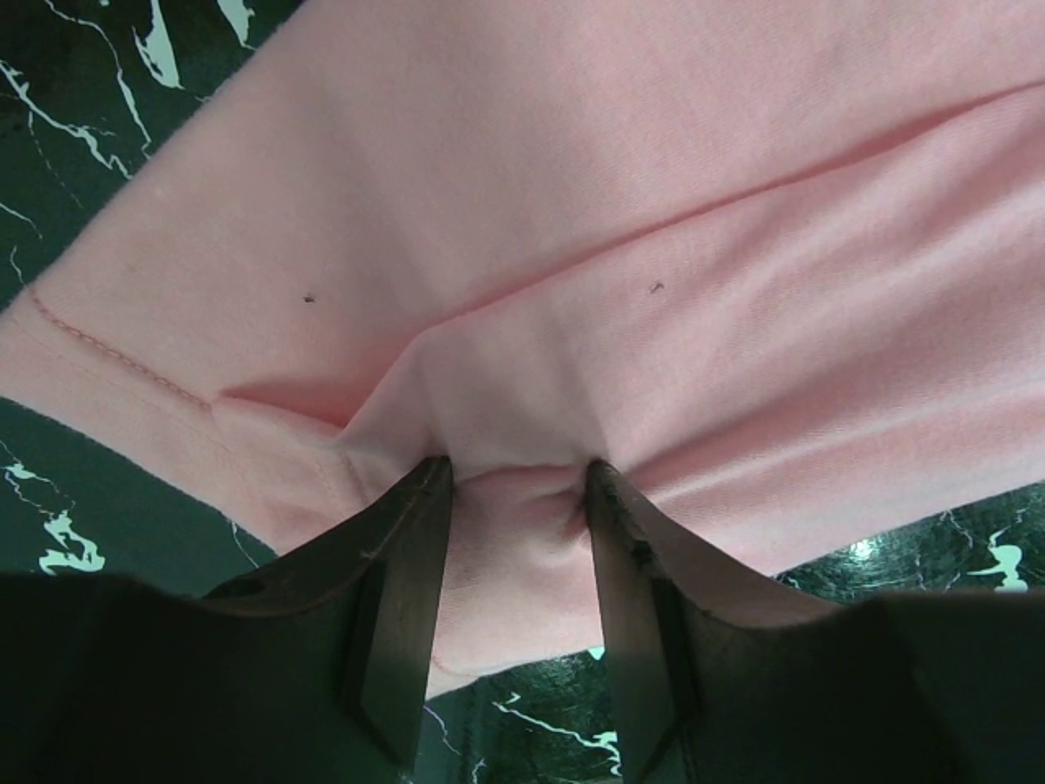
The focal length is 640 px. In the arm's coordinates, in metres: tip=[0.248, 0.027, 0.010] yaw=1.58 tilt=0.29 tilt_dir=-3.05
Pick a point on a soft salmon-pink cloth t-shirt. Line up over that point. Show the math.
Soft salmon-pink cloth t-shirt: pixel (712, 245)
Going straight down, the gripper lands at: (516, 480)
Gap right in the image: about 0.036 m
Gap up in the image: about 0.058 m
Image right, in the arm's axes = (cos(yaw), sin(yaw)) = (cos(1.58), sin(1.58)) = (-0.009, 1.000)
Image up, in the arm's axes = (-sin(yaw), cos(yaw)) = (-1.000, -0.009)
Move = gap right * image right + gap up * image up = 0.036 * (-0.009, 1.000) + 0.058 * (-1.000, -0.009) = (-0.058, 0.035) m
Target = tip + move = (0.248, 0.027) + (-0.058, 0.035) = (0.190, 0.062) m
Length of the move = sqrt((-0.058)^2 + 0.035^2) = 0.068 m
Already lined up (within 0.02 m)? 0.068 >= 0.02, so no
